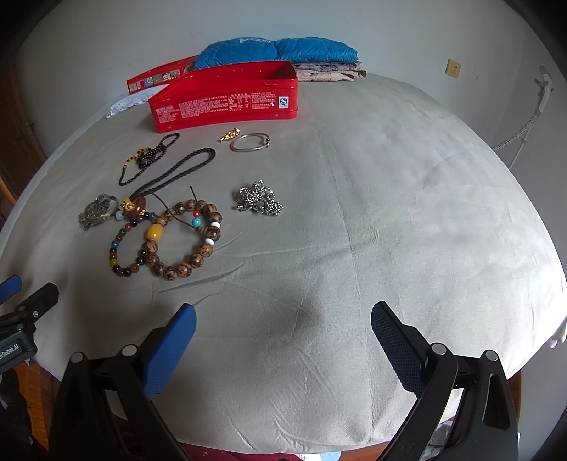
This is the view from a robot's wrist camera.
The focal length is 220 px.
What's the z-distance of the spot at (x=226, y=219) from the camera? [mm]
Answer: About 186 millimeters
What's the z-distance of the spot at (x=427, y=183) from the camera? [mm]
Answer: About 225 millimeters
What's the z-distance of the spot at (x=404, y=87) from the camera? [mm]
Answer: About 562 millimeters
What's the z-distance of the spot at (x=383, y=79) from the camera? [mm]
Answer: About 595 millimeters
